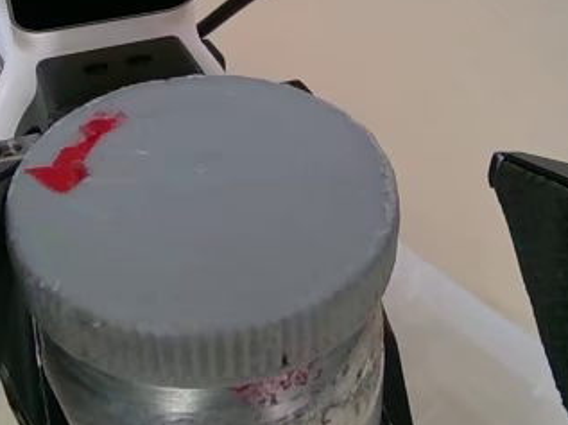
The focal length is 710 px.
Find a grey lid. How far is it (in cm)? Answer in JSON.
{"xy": [215, 248], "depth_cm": 7.7}
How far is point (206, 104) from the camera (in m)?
0.101
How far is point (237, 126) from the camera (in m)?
0.096
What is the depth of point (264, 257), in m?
0.076
